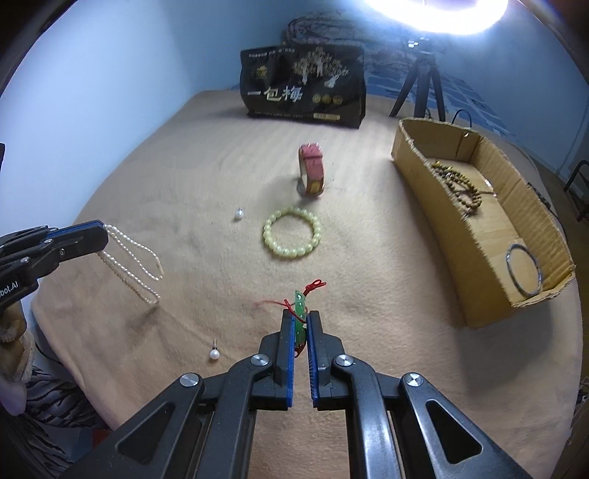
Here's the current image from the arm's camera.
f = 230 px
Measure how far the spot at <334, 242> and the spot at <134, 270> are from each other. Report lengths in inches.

9.3 in

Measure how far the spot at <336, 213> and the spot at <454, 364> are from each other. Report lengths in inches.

7.5 in

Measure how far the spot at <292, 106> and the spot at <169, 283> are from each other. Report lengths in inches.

13.9 in

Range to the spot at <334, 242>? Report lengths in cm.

21.7 cm

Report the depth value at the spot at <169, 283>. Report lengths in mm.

212 mm

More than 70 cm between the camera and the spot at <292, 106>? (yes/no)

No

